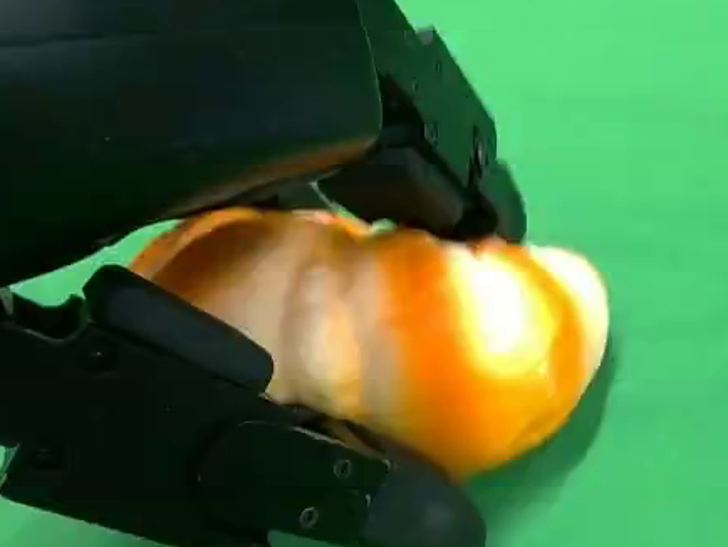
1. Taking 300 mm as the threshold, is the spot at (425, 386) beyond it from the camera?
No
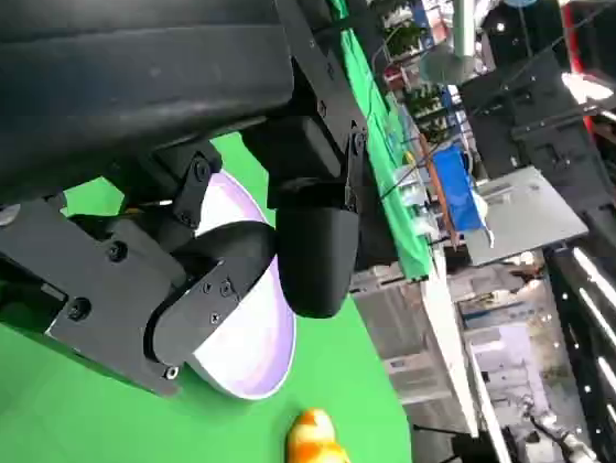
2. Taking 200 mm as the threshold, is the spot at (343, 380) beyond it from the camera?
Yes
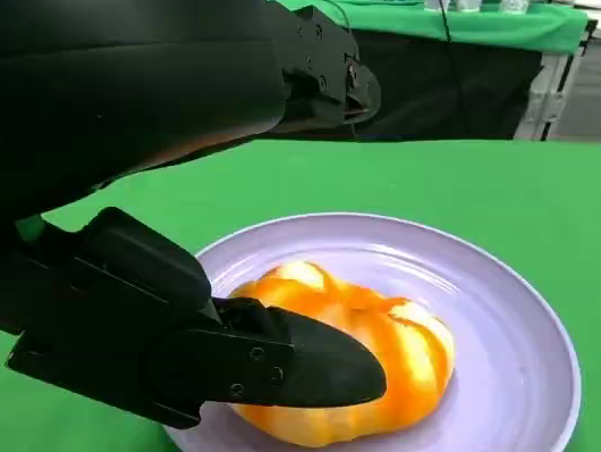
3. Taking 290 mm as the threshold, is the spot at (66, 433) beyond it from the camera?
No
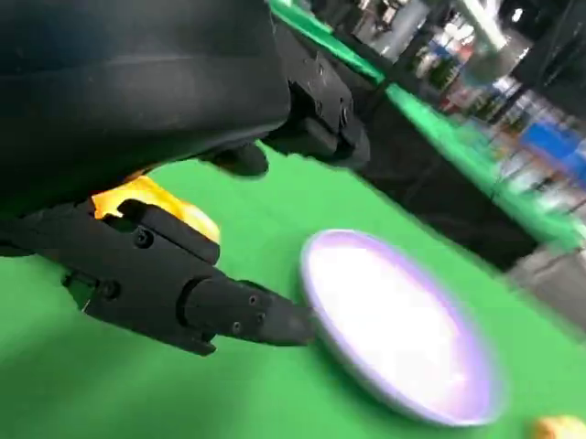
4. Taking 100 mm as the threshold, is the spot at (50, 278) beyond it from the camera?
Yes
